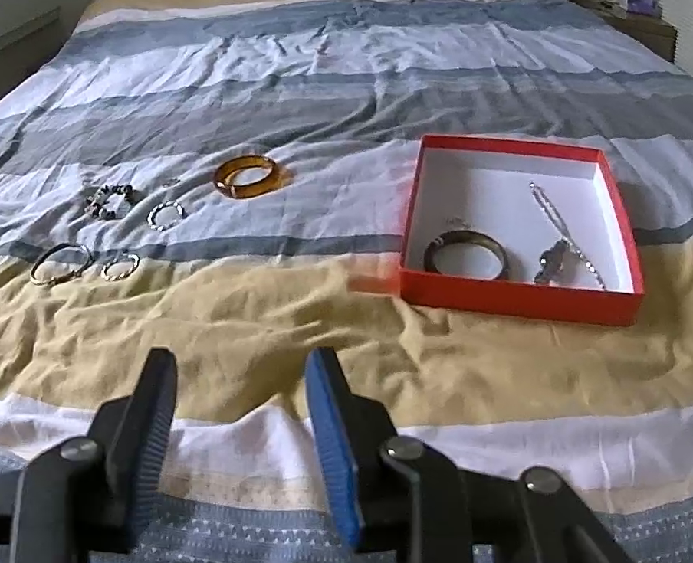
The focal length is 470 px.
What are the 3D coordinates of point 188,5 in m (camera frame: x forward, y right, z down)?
(1.289, -0.482, -0.907)

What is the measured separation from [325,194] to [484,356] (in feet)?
0.807

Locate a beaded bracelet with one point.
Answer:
(111, 201)

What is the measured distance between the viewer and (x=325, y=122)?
605 mm

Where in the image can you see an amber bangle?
[247,175]

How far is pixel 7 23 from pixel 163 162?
173.7cm

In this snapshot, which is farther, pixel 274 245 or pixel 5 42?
pixel 5 42

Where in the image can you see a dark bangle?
(468, 254)

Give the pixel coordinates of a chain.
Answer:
(552,212)

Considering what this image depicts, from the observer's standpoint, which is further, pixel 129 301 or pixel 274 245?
pixel 274 245

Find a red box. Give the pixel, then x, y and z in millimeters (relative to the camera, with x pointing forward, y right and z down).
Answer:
[517,304], at (350, 134, 20)

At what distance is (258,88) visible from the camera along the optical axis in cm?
71.8

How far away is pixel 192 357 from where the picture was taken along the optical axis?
1.062 feet

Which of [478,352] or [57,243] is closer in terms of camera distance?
[478,352]

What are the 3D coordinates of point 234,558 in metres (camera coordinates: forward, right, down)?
(0.228, -0.054, 0.159)

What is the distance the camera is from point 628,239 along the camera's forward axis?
363 mm

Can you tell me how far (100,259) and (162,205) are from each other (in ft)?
0.311

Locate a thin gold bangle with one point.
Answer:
(61, 263)

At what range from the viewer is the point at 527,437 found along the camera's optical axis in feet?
0.907

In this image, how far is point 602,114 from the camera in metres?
0.582

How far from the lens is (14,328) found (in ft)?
1.163

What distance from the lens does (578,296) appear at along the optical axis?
33.1cm

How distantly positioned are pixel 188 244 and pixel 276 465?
25.3cm
